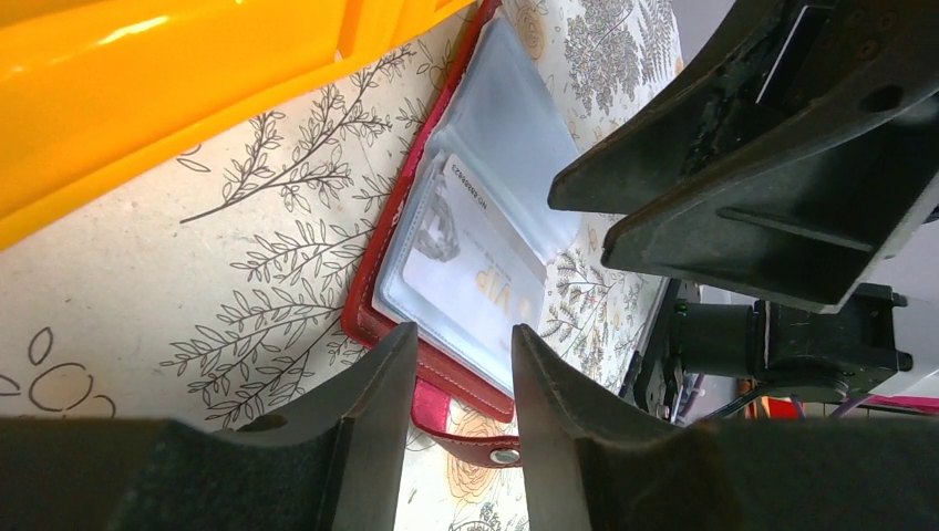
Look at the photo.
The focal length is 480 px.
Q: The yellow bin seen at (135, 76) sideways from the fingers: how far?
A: 1.8 in left or so.
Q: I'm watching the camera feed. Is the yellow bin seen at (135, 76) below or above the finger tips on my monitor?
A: In the picture, the yellow bin seen at (135, 76) is above the finger tips.
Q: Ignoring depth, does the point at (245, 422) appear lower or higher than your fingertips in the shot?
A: The point at (245, 422) is lower in the shot.
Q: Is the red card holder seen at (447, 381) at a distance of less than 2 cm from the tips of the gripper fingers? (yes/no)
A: no
